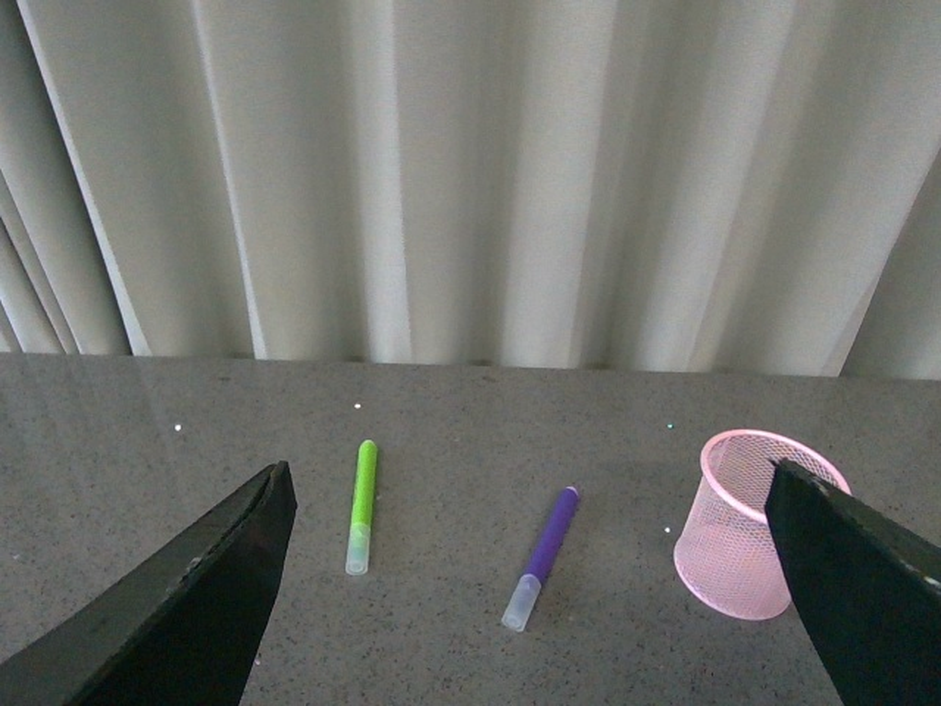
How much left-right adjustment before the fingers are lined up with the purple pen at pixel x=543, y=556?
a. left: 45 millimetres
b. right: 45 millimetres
b
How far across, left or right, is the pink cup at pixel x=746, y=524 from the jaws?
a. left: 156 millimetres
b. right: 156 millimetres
b
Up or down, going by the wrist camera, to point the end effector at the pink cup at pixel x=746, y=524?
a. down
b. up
a
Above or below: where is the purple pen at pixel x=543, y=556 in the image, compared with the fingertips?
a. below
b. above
a
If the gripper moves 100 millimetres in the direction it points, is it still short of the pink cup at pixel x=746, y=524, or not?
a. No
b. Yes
b
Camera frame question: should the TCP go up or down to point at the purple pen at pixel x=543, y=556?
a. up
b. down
b
